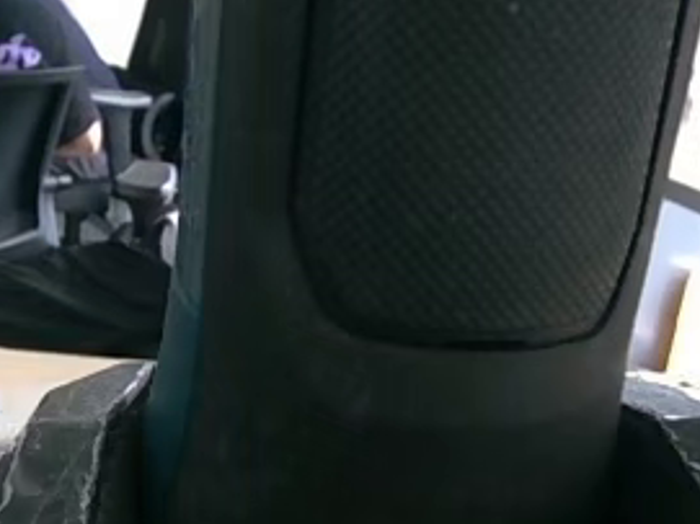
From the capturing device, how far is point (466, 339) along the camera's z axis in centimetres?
6.6

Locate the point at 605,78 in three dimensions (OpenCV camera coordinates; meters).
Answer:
(0.016, -0.011, 0.064)

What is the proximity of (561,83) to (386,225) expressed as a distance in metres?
0.014

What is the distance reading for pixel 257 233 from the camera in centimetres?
6.6

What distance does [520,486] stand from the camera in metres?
0.072

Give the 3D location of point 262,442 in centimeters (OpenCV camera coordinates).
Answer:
(-0.6, 1.2, 6.9)

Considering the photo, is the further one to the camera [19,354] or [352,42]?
[19,354]

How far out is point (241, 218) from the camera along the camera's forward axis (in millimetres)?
66

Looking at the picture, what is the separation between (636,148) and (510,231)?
1.0 cm

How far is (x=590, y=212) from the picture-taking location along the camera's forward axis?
0.067 m

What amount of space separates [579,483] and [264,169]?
3.3cm

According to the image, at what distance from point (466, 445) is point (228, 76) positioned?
29 millimetres

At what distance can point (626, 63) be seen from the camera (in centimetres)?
6.4

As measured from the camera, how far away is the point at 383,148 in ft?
0.205

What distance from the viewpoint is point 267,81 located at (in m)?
0.063

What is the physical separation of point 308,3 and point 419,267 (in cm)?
1.8

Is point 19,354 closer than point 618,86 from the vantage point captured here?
No

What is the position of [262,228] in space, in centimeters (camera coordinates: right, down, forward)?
(-0.6, -0.2, 6.6)

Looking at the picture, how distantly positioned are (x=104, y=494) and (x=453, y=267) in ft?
0.095

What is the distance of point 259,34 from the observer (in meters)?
0.062
